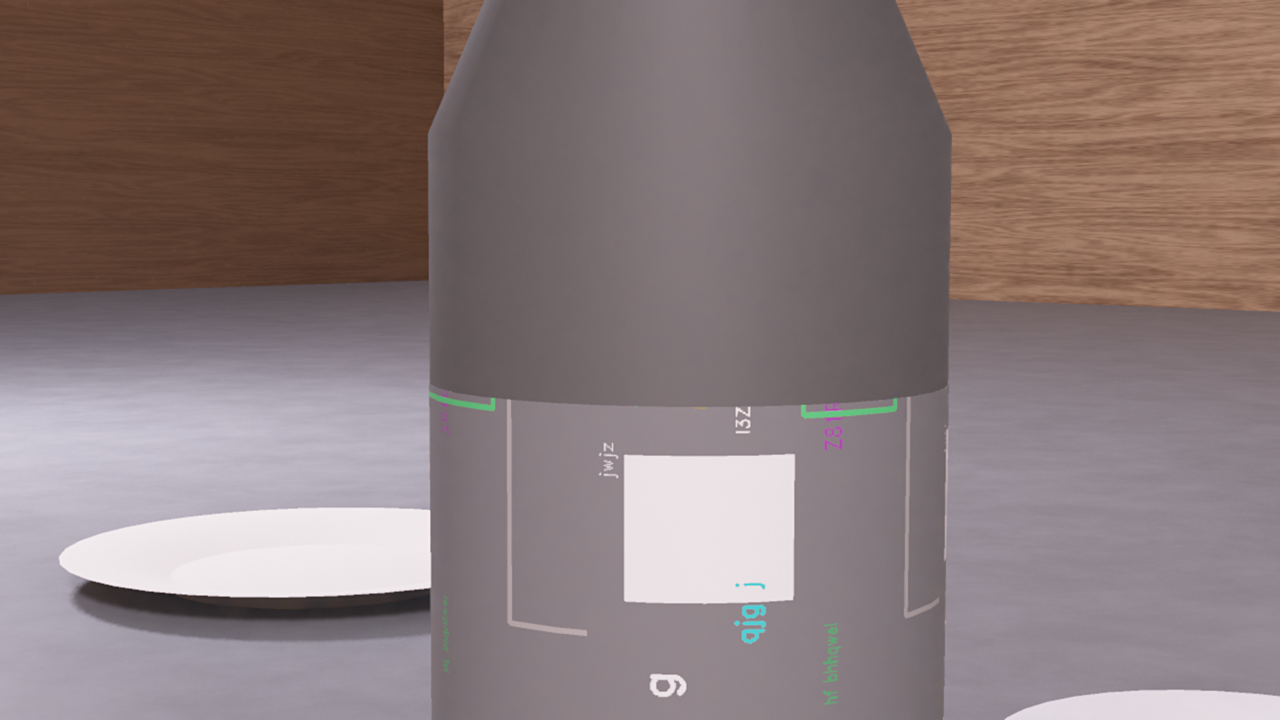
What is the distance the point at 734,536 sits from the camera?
239mm

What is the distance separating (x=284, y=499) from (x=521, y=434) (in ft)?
3.01

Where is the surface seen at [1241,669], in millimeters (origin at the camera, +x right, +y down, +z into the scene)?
(232, 119, 716)

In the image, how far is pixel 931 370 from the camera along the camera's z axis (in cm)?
25.6

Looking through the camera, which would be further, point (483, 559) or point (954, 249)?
point (954, 249)

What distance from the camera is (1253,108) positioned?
337.1 cm

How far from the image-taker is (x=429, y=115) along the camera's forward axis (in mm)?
4788

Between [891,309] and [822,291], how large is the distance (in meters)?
0.01

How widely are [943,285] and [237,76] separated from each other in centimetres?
425.0

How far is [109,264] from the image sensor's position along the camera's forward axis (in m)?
4.12

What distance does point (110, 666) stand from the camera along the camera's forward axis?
717 millimetres

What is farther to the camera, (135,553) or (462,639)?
(135,553)

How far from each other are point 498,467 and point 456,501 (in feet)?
0.04

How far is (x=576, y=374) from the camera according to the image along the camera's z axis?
0.24 m

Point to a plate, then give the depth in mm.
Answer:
(268, 557), 923 mm

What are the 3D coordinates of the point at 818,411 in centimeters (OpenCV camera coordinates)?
(2.3, 0.7, 24.1)

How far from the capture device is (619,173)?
236 millimetres

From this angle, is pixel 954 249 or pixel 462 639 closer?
pixel 462 639
